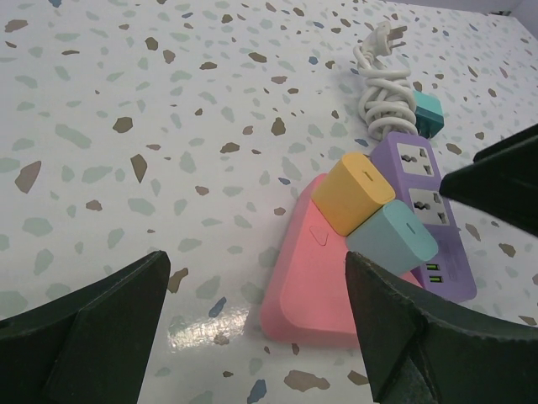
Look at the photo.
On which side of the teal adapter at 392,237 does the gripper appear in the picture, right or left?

left

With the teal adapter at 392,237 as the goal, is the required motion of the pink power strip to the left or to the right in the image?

right

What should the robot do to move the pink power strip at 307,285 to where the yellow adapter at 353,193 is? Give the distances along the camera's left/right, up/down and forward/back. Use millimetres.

right by 31; up by 57; forward by 11

